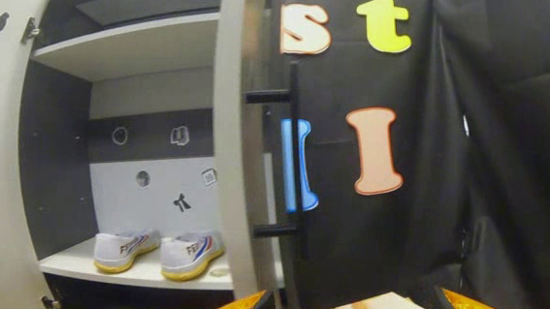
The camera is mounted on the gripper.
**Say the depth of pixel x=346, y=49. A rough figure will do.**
about 1036 mm

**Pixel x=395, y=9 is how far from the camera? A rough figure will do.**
about 1059 mm

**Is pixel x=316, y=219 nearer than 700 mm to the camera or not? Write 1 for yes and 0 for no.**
0

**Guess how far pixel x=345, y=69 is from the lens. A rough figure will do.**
about 1028 mm

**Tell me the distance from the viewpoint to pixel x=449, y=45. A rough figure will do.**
about 991 mm

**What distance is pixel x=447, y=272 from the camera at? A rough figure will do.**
about 919 mm

